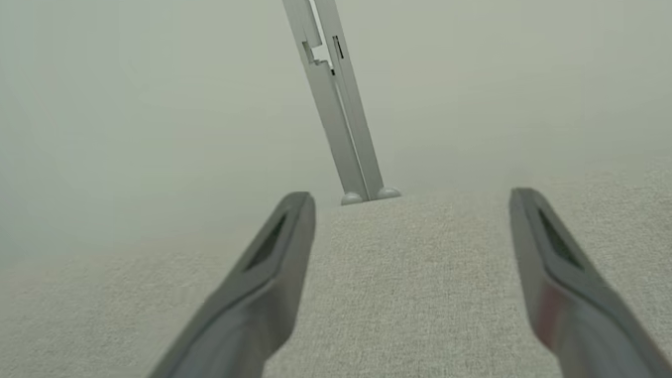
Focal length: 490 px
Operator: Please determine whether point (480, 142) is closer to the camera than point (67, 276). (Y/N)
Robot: N
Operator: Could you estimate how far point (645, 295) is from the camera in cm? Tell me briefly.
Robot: Point (645, 295) sits about 27.2 cm away.
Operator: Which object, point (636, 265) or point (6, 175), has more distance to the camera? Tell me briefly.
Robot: Point (6, 175) sits farther back.
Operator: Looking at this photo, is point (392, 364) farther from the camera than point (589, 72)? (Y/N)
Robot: N
